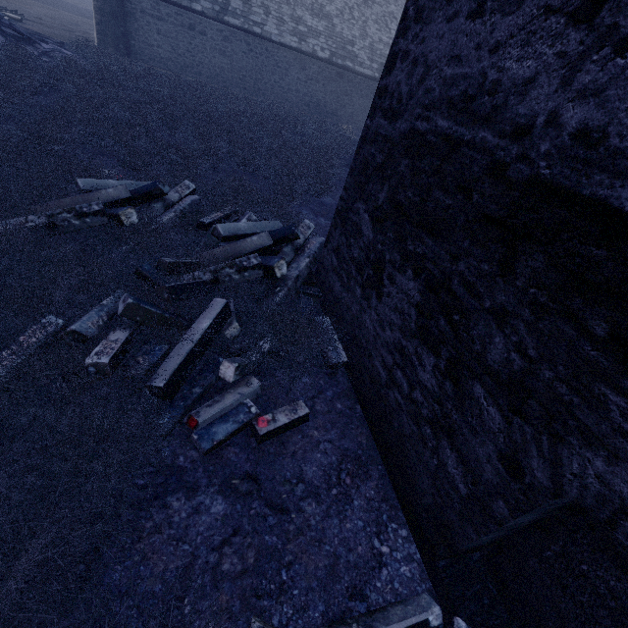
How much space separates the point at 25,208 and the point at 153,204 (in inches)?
54.6

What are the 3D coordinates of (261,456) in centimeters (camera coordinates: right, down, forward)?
(-43, 116, 256)

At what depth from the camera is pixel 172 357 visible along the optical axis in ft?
8.74

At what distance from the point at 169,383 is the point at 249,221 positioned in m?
3.17

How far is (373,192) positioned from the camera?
317 centimetres

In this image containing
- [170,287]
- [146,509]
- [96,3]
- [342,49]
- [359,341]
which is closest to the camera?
[146,509]

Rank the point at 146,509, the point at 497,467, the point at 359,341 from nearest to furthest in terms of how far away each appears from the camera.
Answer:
the point at 497,467 < the point at 146,509 < the point at 359,341

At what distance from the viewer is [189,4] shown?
51.4ft

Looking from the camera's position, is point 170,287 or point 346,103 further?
point 346,103

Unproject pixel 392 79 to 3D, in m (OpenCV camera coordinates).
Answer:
(0.75, -2.22, 2.98)

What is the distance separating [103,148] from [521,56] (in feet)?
23.2

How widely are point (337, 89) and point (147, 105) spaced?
49.2 ft

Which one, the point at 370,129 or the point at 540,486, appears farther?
the point at 370,129

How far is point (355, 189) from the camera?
3.56 metres

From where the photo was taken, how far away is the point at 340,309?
12.4 feet

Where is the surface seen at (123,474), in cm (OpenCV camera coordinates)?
(-120, 101, 198)

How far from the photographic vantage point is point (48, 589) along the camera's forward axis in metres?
1.60

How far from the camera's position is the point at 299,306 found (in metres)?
3.53

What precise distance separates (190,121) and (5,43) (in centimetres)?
619

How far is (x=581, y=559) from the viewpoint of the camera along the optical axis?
172cm

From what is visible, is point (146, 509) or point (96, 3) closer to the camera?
point (146, 509)

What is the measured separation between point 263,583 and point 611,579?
6.22 feet

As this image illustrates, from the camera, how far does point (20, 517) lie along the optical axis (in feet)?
5.19
